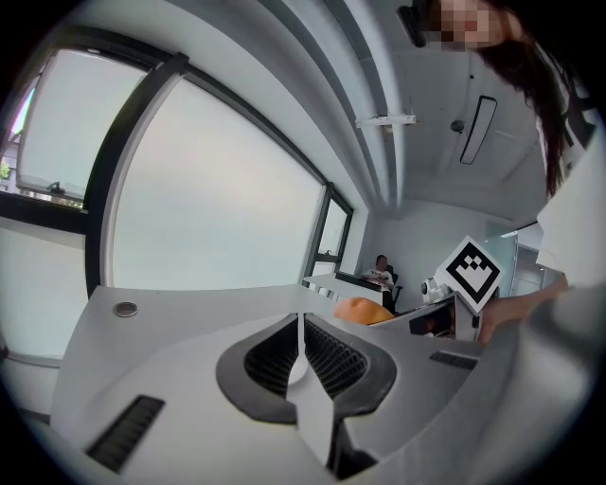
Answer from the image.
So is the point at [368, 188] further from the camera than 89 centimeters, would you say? Yes
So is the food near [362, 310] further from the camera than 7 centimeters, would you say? Yes
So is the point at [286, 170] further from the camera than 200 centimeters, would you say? No
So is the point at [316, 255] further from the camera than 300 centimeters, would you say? No
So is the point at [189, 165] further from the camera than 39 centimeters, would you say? Yes
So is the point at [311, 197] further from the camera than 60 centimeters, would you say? Yes
